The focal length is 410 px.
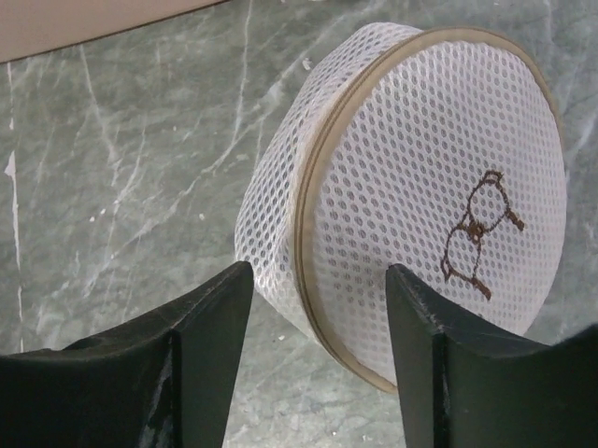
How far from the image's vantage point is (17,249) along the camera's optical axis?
0.348 meters

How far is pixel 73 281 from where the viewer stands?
0.333m

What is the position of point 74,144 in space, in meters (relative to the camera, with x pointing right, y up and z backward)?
(-0.183, 0.066, -0.347)

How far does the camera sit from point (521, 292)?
7.51 inches

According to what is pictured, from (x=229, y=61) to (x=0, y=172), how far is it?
217 millimetres

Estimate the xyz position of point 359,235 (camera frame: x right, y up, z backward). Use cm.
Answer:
(2.2, -0.4, -14.8)

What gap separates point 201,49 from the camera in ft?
1.082

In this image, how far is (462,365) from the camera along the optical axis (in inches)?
2.41

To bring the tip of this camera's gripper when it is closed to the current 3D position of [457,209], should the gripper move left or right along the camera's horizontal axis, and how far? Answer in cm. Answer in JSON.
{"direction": "right", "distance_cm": 6.0}

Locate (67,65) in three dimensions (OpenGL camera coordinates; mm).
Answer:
(-195, 134, -357)

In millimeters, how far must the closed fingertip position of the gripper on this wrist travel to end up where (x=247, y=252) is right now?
53

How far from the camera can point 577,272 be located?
0.815ft

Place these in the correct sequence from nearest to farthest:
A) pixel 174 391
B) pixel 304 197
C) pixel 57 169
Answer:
pixel 174 391 → pixel 304 197 → pixel 57 169

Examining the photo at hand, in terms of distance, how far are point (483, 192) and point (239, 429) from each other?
0.762ft

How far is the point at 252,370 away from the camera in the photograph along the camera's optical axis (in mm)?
292

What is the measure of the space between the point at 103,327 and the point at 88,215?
89 millimetres

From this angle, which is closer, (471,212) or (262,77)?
(471,212)

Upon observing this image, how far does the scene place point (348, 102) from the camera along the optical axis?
0.465 ft

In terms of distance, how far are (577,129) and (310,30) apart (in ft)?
0.675

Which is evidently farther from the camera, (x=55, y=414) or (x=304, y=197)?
(x=304, y=197)

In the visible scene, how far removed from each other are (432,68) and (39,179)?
331mm

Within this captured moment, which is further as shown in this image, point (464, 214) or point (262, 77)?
point (262, 77)

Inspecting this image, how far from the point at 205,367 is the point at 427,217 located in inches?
4.05

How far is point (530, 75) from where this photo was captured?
6.92 inches

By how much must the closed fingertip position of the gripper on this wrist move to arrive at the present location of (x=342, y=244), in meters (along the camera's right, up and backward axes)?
(0.008, 0.011, 0.004)

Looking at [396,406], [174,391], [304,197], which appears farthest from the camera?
[396,406]

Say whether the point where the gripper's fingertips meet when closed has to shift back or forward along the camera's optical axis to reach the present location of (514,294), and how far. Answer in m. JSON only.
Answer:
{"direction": "forward", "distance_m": 0.039}
